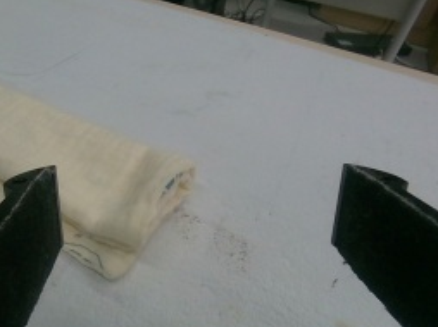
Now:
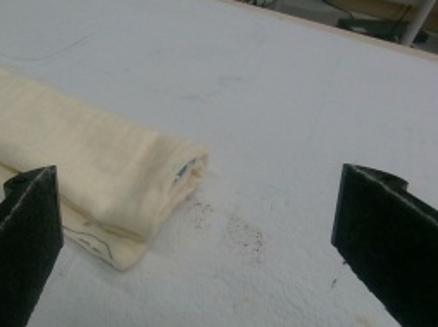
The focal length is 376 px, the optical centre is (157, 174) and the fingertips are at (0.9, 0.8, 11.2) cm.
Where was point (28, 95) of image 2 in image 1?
[21, 110]
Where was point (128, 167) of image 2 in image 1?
[118, 180]
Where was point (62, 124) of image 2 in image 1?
[55, 139]
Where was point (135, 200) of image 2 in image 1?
[125, 212]
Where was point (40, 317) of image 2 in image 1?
[35, 325]
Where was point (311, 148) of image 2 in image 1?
[294, 161]
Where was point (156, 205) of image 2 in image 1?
[145, 217]
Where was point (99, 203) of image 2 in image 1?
[90, 215]
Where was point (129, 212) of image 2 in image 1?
[119, 223]
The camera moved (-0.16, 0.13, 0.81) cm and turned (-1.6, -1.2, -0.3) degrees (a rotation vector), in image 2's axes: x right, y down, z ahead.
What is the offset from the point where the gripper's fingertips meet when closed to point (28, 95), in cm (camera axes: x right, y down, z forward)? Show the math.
In image 1: (21, 110)
Lens distortion: small
With the camera's turn undone = (21, 110) rotated by (1.6, 1.2, 0.3) degrees = (30, 99)
Parallax in y = 99 - 95 = 4 px, too small to triangulate
Depth by eye ≈ 22.9 cm
Right of the camera = (x - centre x) × depth / focal length = (28 - 157) × 22.9 / 376 = -7.9 cm
Down from the camera = (y - centre y) × depth / focal length = (95 - 174) × 22.9 / 376 = -4.8 cm
Offset = (right, down, depth) - fingertips = (-7.9, -4.8, 22.9) - (0.9, 0.8, 11.2) = (-8.8, -5.6, 11.7) cm
Between the fingers? no
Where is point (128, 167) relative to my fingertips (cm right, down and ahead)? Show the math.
In image 1: (118, 180)
Lens distortion: small
With the camera's turn undone = (118, 180) rotated by (1.6, 1.2, 0.3) degrees = (126, 169)
Parallax in x = 126 - 128 = -2 px, too small to triangulate
Depth by eye ≈ 20.0 cm
Right of the camera = (x - centre x) × depth / focal length = (128 - 157) × 20.0 / 376 = -1.5 cm
Down from the camera = (y - centre y) × depth / focal length = (167 - 174) × 20.0 / 376 = -0.4 cm
Offset = (right, down, depth) - fingertips = (-1.5, -0.4, 20.0) - (0.9, 0.8, 11.2) = (-2.4, -1.2, 8.8) cm
Between the fingers? no
